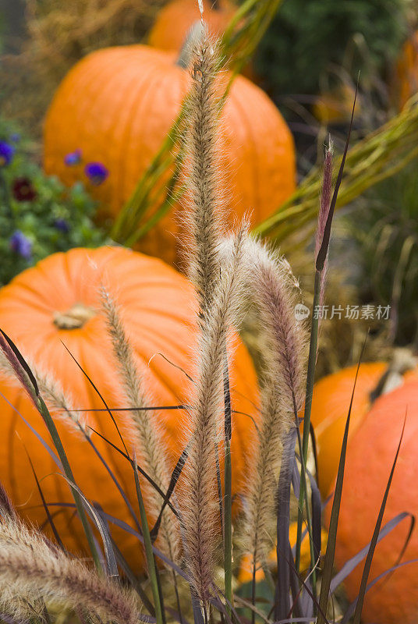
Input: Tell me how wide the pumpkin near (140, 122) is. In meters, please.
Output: 0.364m or so.
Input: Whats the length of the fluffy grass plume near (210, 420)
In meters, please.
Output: Maybe 0.234m.
